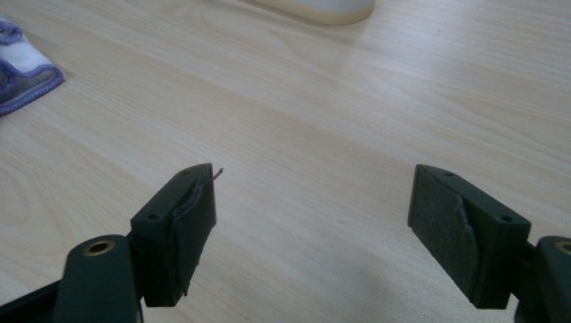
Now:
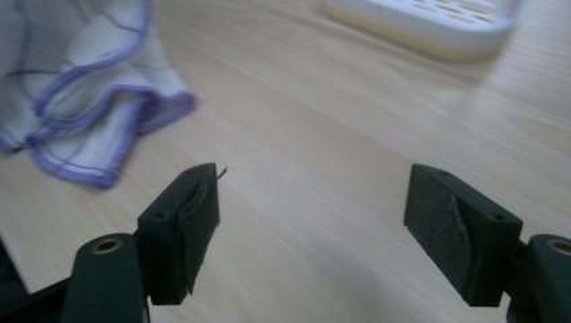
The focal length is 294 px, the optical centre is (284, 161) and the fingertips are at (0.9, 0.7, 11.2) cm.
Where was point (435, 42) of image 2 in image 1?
[310, 6]
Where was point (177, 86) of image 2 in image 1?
[35, 60]
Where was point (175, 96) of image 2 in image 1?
[36, 70]
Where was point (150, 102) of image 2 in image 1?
[5, 79]
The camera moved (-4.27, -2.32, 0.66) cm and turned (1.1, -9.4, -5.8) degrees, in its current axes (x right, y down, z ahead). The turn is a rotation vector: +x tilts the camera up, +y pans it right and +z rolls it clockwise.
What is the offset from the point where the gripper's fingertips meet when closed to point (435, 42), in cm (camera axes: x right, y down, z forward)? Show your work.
Match in image 1: (310, 6)
Lens distortion: small
Corrected for the turn = (310, 6) rotated by (-1.1, 9.4, 5.8) degrees = (375, 14)
Disparity in x = 375 - 435 = -60 px
Pixels from centre = 375 - 284 = 91 px
Depth = (focal length * move right - pixels from centre * move ahead) / disparity = (294 * (-4.27) - 91 * 0.66) / (-60) = (-1255.38 - 60.06) / (-60) = -1315.44 / (-60) = 21.9 cm
Right of the camera = (x - centre x) * depth / focal length = (435 - 284) * 21.9 / 294 = 11.2 cm
Down from the camera = (y - centre y) * depth / focal length = (42 - 161) * 21.9 / 294 = -8.9 cm
From the fingertips = (right, down, depth) - fingertips = (11.2, -8.9, 21.9) - (0.9, 0.7, 11.2) = (10.3, -9.6, 10.7) cm
Between the fingers? no
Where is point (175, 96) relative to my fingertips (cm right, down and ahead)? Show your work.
Match in image 1: (36, 70)
Lens distortion: small
Corrected for the turn = (36, 70) rotated by (-1.1, 9.4, 5.8) degrees = (119, 66)
Disparity in x = 119 - 175 = -56 px
Pixels from centre = 119 - 284 = -165 px
Depth = (focal length * move right - pixels from centre * move ahead) / disparity = (294 * (-4.27) - (-165) * 0.66) / (-56) = (-1255.38 - (-108.9)) / (-56) = -1146.48 / (-56) = 20.5 cm
Right of the camera = (x - centre x) * depth / focal length = (175 - 284) * 20.5 / 294 = -7.6 cm
Down from the camera = (y - centre y) * depth / focal length = (96 - 161) * 20.5 / 294 = -4.5 cm
From the fingertips = (right, down, depth) - fingertips = (-7.6, -4.5, 20.5) - (0.9, 0.7, 11.2) = (-8.5, -5.2, 9.3) cm
Between the fingers? no
